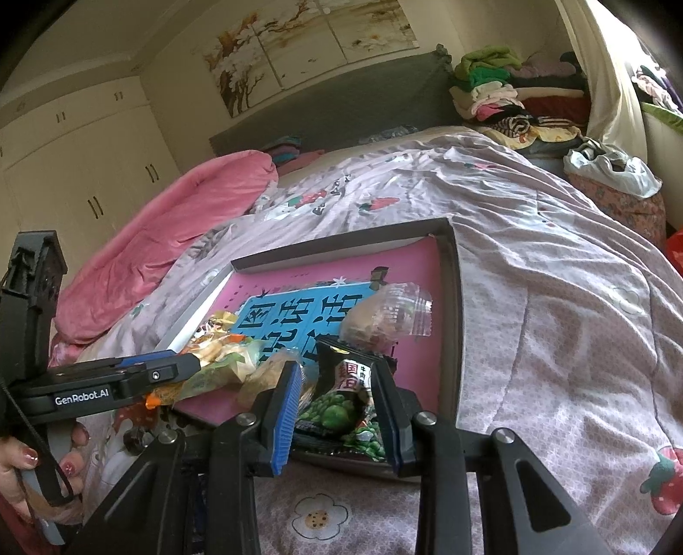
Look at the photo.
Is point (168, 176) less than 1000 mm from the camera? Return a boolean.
false
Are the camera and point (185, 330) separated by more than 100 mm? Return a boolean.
true
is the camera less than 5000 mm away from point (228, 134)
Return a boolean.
true
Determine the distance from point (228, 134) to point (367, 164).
2078 mm
